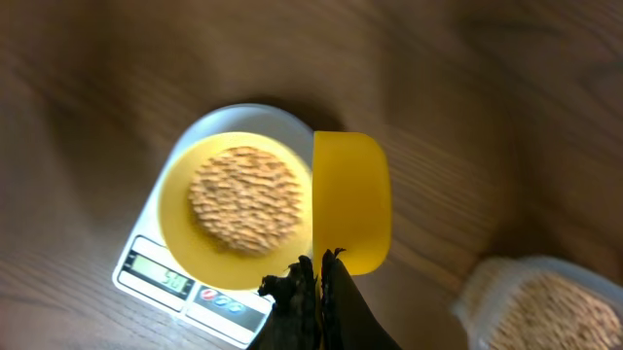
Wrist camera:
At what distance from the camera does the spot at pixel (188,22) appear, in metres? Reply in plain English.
The distance from the camera to the spot at pixel (188,22) comes out to 0.299 meters.

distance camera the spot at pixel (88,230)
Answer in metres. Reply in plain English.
From the look of it, the spot at pixel (88,230) is 0.309 meters from the camera.

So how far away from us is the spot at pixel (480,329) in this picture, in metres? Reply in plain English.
The camera is separated from the spot at pixel (480,329) by 0.260 meters.

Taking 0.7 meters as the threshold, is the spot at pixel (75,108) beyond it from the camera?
No.

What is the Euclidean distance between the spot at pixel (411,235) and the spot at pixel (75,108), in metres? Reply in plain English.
The spot at pixel (75,108) lies at a distance from the spot at pixel (411,235) of about 0.353 meters.

